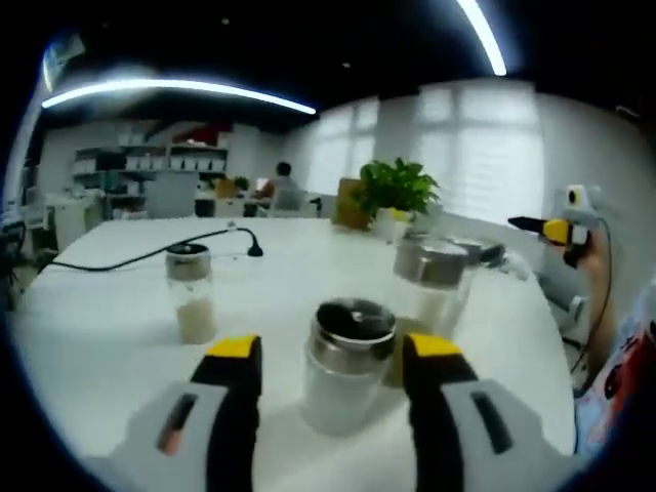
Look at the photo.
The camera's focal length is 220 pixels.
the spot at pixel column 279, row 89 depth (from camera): 3.02 m.
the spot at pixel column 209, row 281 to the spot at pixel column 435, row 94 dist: 3.14 m.
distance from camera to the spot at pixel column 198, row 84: 2.08 m.
